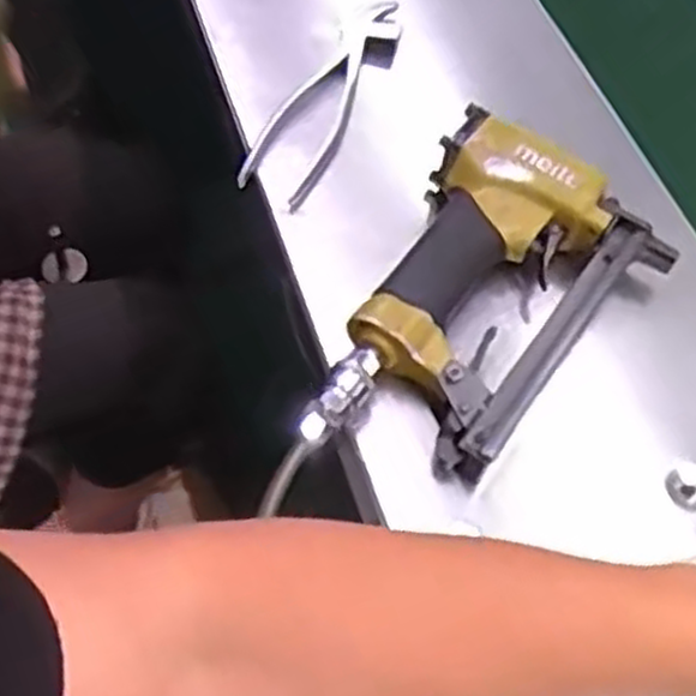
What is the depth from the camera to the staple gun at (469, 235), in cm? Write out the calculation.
Edge pixels: (653, 232), (437, 468)
Real span across the view: about 17.5 cm
Apparent span = sqrt((653 - 437)^2 + (468 - 232)^2) = 320 px
Focal length: about 910 px
Depth = focal length * real span / apparent span = 910 * 17.5 / 320 = 49.8 cm
